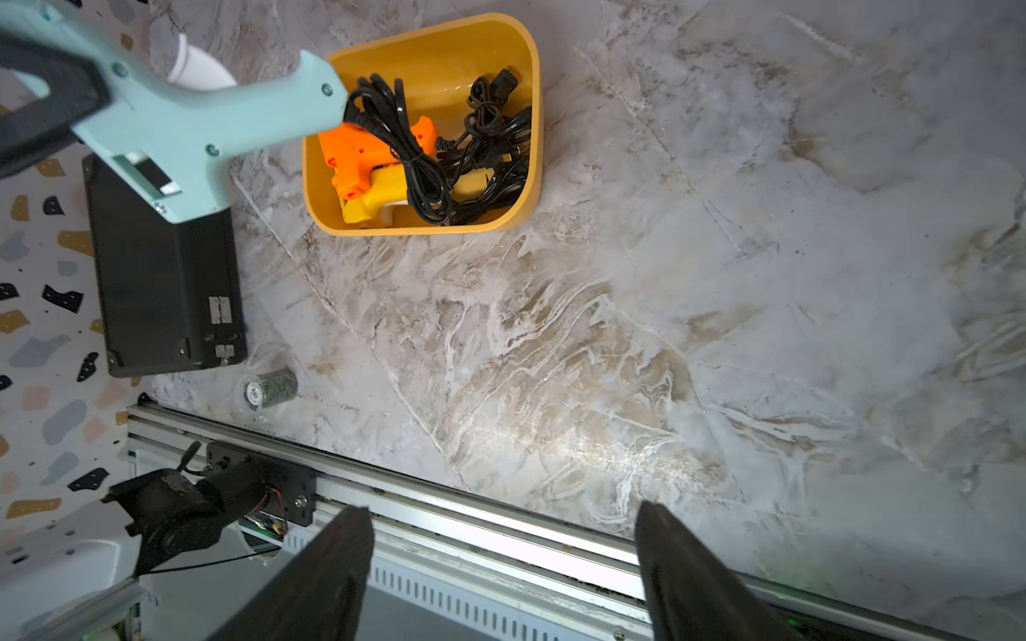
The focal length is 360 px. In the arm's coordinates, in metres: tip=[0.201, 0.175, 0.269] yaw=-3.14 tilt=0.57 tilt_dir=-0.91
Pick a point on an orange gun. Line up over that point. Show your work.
Orange gun: at (354, 152)
Spot straight below the gripper: (608, 371)
Offset right in the picture ≈ -0.219 m
Offset up in the picture ≈ 0.186 m
Picture right, in the arm's axes = (cos(yaw), sin(yaw)) = (cos(-3.14), sin(-3.14)) = (-1.000, -0.002)
Picture up, in the arm's axes = (-sin(yaw), cos(yaw)) = (0.002, -1.000)
Move = offset right × picture right + offset up × picture up = -0.219 × (-1.000, -0.002) + 0.186 × (0.002, -1.000) = (0.219, -0.186) m
Target = tip + move = (0.201, 0.175) + (0.219, -0.186) = (0.420, -0.011) m
Length of the move = √(0.219² + (-0.186)²) = 0.287 m
Lined up to begin with (within 0.02 m)? 0.287 ≥ 0.02, so no
